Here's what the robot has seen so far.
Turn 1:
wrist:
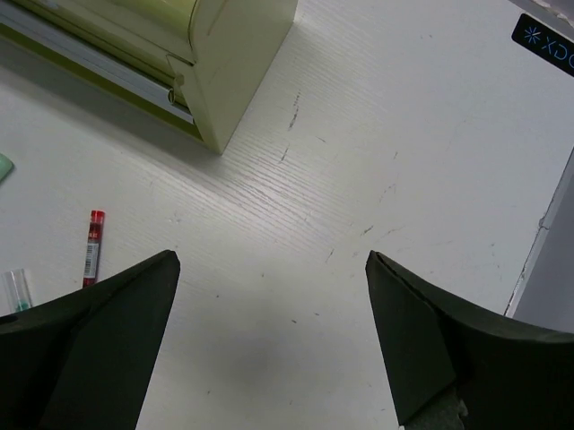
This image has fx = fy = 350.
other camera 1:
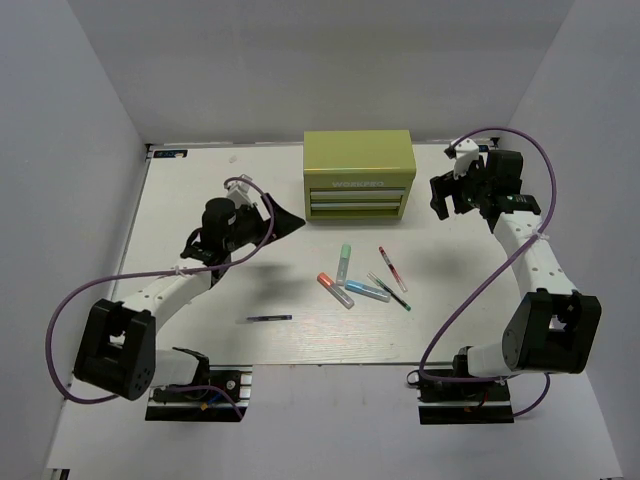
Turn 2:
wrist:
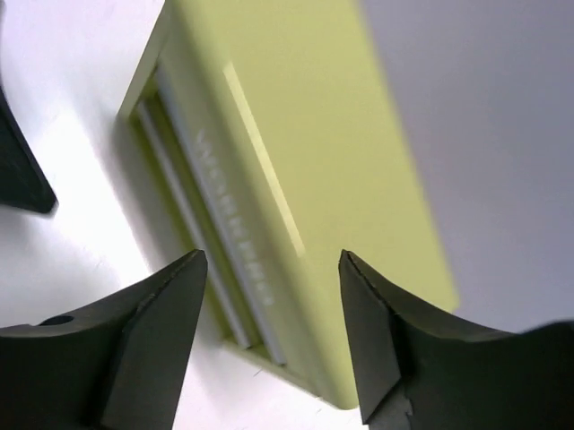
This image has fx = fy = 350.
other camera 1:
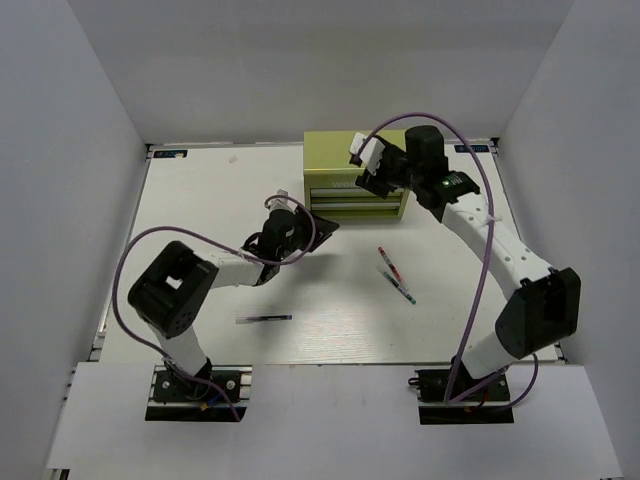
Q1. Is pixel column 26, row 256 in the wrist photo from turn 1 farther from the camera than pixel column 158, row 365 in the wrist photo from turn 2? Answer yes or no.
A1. yes

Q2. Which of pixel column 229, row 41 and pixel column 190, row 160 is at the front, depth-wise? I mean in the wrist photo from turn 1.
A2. pixel column 229, row 41

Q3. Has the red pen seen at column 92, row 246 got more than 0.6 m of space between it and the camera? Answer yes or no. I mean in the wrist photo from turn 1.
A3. no

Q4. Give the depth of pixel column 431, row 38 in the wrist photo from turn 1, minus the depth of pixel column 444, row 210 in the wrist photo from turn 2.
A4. -0.125 m

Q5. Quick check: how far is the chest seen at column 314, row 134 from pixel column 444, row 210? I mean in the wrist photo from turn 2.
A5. 0.321 m

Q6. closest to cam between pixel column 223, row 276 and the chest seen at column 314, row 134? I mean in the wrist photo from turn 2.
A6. the chest seen at column 314, row 134

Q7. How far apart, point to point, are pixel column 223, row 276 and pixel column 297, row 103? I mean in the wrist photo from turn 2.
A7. 0.170 m

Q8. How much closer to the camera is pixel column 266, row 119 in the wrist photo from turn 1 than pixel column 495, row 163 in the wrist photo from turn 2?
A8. 0.099 m

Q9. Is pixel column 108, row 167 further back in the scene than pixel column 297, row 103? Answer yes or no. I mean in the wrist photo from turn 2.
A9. yes

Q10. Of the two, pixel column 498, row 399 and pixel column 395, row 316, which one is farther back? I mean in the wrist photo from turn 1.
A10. pixel column 395, row 316

